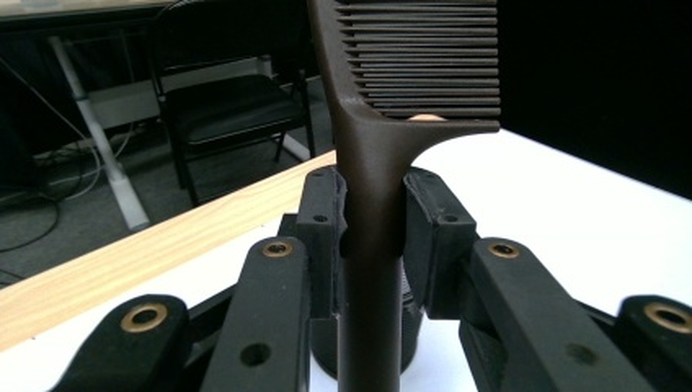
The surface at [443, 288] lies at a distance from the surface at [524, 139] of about 20.8 in.
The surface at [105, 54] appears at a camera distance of 57.5 in.
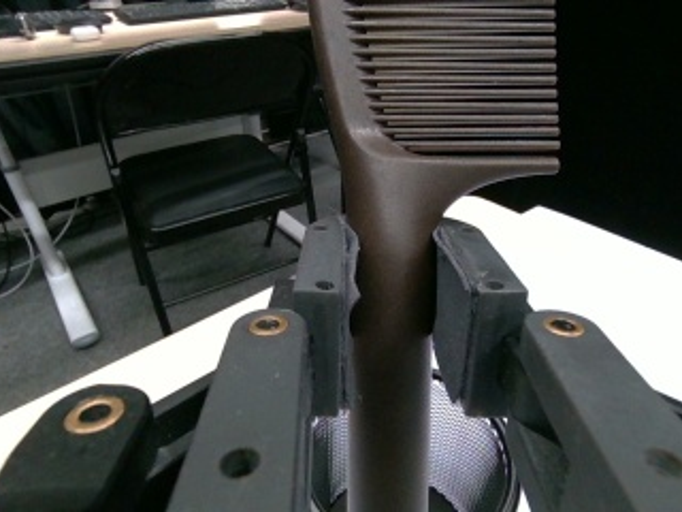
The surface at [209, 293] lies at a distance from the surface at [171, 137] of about 19.5 in.
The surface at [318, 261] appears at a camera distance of 3.5 in.
